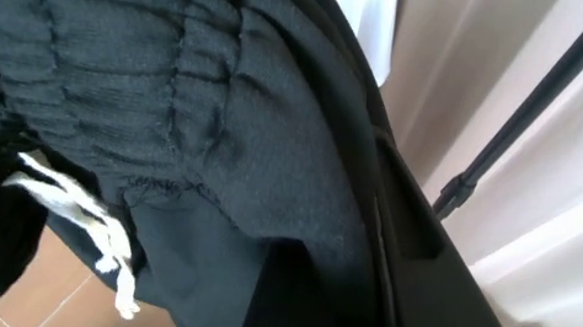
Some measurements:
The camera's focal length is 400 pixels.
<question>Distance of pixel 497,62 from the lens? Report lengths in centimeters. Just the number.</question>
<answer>57.0</answer>
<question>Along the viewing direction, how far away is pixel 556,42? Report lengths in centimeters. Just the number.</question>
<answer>47.8</answer>
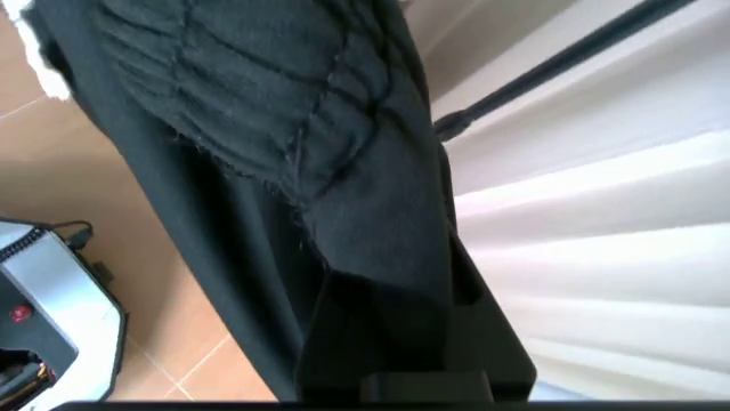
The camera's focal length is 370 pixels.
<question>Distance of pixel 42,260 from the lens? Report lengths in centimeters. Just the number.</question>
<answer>72.3</answer>
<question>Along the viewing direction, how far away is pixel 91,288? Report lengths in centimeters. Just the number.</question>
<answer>75.2</answer>
